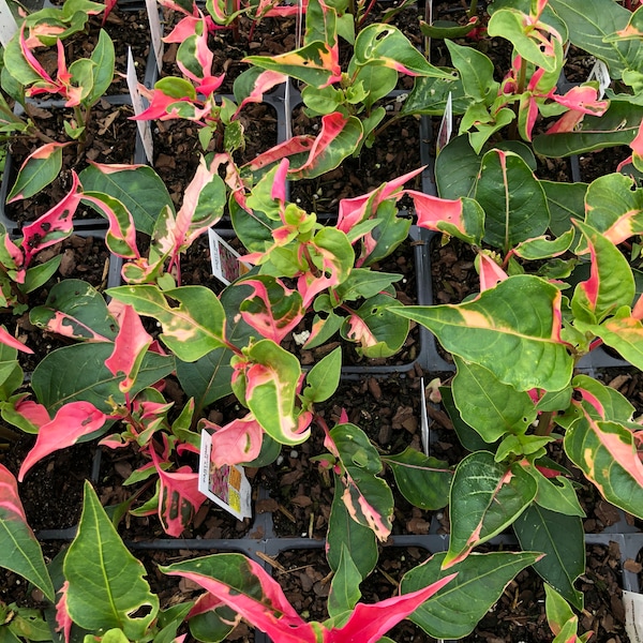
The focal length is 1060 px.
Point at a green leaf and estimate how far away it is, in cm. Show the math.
Position in the image: (505, 332)
Endpoints: (389, 309), (571, 358)
Size in the image = sqrt((571 - 389)^2 + (358 - 309)^2) = 188 px
True size: about 10.6 cm
Distance = focal length * true size / size in the image = 1060 * 10.6 / 188 = 59.8 cm
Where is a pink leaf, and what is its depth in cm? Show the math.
Position in the image: (260, 606)
Endpoints: (168, 570), (316, 637)
Size in the image = sqrt((316 - 168)^2 + (637 - 570)^2) = 162 px
True size: about 9.5 cm
Distance = focal length * true size / size in the image = 1060 * 9.5 / 162 = 62.2 cm
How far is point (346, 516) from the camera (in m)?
0.76
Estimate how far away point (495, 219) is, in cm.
79.7
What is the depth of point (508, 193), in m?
0.78
